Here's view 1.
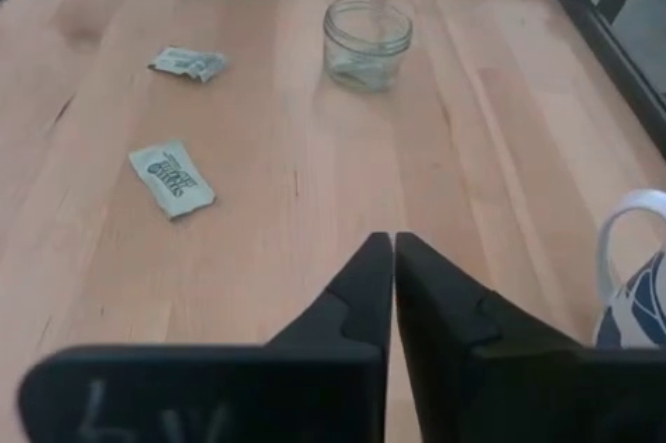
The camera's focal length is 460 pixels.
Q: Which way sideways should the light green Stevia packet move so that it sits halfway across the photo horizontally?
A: right
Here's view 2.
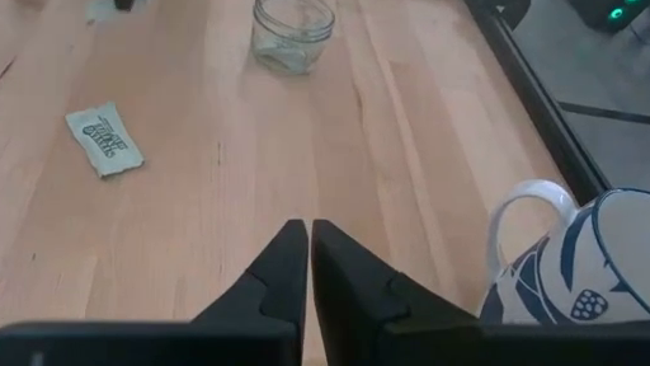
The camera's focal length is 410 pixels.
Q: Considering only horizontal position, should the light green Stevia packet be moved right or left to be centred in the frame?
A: right
